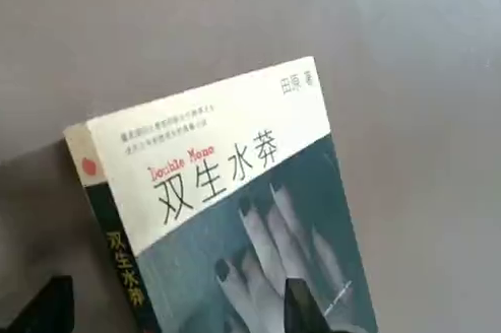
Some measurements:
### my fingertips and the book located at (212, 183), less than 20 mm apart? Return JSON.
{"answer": false}

